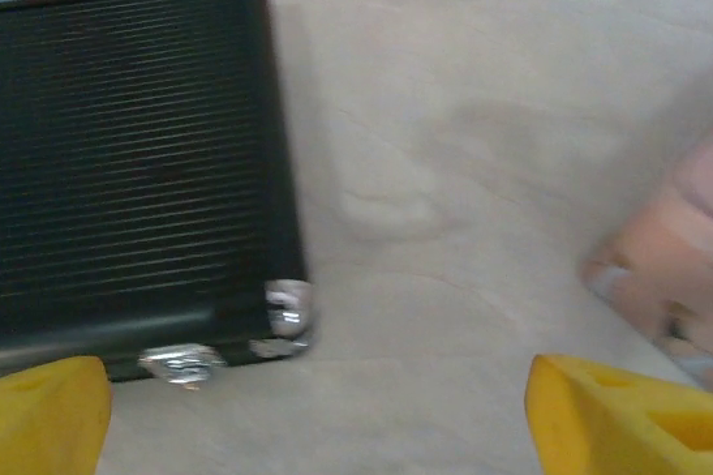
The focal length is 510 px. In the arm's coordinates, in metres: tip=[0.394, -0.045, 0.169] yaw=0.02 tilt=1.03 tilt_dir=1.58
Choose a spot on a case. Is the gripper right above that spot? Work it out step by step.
Case: pixel (72, 204)
Where the gripper would land: (311, 465)
Gap right in the picture ≈ -0.097 m
Gap up in the picture ≈ 0.089 m
Picture right, in the arm's axes = (cos(yaw), sin(yaw)) = (cos(0.02), sin(0.02)) = (1.000, 0.020)
Picture up, in the arm's axes = (-sin(yaw), cos(yaw)) = (-0.020, 1.000)
Move = gap right * picture right + gap up * picture up = -0.097 * (1.000, 0.020) + 0.089 * (-0.020, 1.000) = (-0.099, 0.087) m
Target = tip + move = (0.394, -0.045) + (-0.099, 0.087) = (0.295, 0.042) m
Length of the move = sqrt((-0.099)^2 + 0.087^2) = 0.132 m
Lined up (within 0.02 m)? 0.132 >= 0.02, so no
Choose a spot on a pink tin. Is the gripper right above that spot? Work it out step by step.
Pink tin: pixel (683, 268)
Where the gripper would land: (311, 465)
Gap right in the picture ≈ 0.142 m
Gap up in the picture ≈ 0.059 m
Picture right, in the arm's axes = (cos(yaw), sin(yaw)) = (cos(0.02), sin(0.02)) = (1.000, 0.020)
Picture up, in the arm's axes = (-sin(yaw), cos(yaw)) = (-0.020, 1.000)
Move = gap right * picture right + gap up * picture up = 0.142 * (1.000, 0.020) + 0.059 * (-0.020, 1.000) = (0.141, 0.062) m
Target = tip + move = (0.394, -0.045) + (0.141, 0.062) = (0.535, 0.017) m
Length of the move = sqrt(0.141^2 + 0.062^2) = 0.154 m
Lined up (within 0.02 m)? 0.154 >= 0.02, so no
